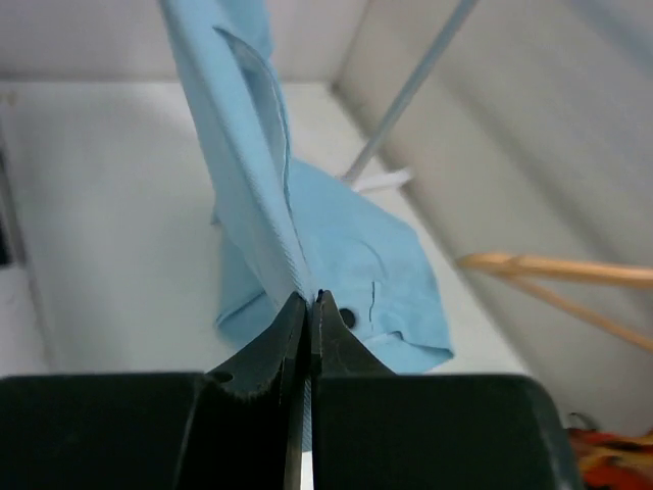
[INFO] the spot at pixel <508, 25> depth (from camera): 67.9 centimeters
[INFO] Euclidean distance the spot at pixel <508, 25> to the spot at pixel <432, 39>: 16.5 centimeters
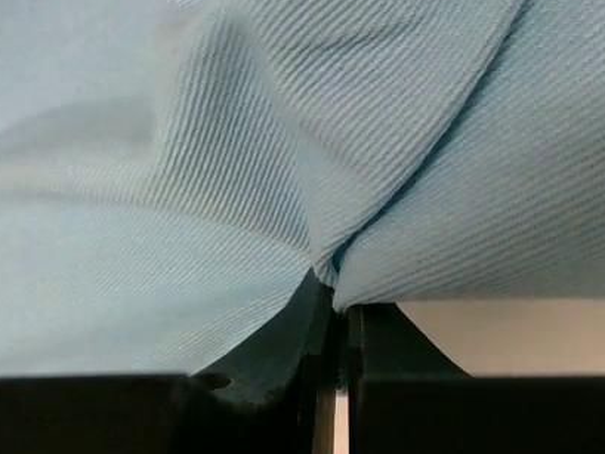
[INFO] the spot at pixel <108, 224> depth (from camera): 18.2 centimeters
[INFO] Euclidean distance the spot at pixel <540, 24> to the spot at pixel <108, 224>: 13.4 centimeters
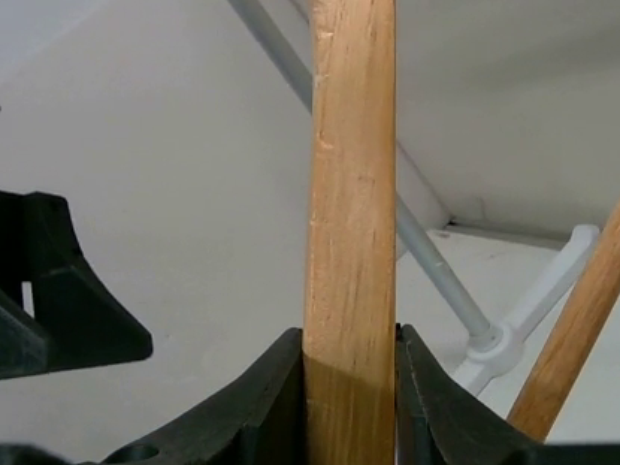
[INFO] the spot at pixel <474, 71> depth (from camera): 65.1 centimeters
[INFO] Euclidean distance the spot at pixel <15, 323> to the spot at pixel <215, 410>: 18.8 centimeters
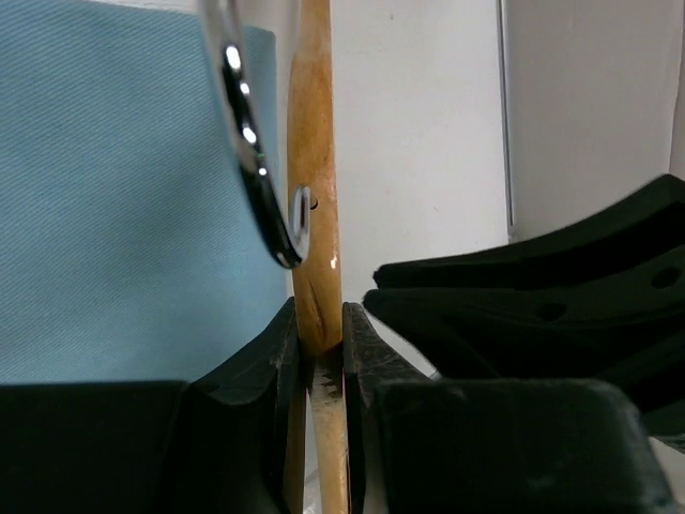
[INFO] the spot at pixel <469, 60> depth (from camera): 39.7 centimeters
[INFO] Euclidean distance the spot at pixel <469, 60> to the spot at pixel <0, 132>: 37.6 centimeters
